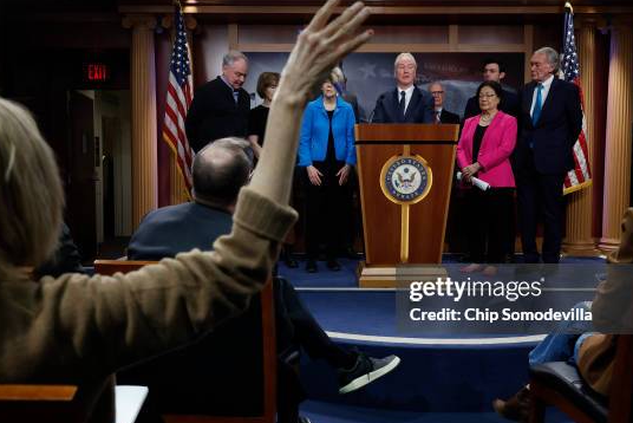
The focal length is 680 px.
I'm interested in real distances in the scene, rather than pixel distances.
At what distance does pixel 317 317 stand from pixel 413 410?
0.78m

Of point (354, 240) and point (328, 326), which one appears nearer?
point (328, 326)

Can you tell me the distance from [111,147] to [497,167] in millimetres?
6384

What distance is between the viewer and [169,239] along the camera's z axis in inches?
73.1

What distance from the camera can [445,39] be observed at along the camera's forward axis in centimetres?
616

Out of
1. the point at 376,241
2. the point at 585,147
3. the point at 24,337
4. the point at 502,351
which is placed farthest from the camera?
the point at 585,147

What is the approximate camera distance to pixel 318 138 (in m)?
4.64

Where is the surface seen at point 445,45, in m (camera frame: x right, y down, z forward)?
(1.16, -1.49, 6.14)

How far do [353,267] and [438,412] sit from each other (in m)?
2.17

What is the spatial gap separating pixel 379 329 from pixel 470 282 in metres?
1.17

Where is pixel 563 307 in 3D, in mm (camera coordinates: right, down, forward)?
(1253, 487, 3431)

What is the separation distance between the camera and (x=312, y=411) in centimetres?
280

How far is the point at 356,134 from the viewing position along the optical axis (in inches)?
153

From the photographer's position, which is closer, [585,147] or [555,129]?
[555,129]

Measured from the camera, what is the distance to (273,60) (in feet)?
20.4

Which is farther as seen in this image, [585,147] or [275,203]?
[585,147]

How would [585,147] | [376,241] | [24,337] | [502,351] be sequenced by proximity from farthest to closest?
1. [585,147]
2. [376,241]
3. [502,351]
4. [24,337]

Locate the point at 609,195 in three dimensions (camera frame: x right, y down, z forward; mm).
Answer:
(2642, -144, 6101)

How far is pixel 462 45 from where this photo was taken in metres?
6.13

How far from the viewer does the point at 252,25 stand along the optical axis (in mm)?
6246

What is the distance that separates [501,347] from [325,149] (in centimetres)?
223

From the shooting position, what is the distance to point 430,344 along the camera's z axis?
2.81m

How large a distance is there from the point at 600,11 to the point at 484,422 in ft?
14.5
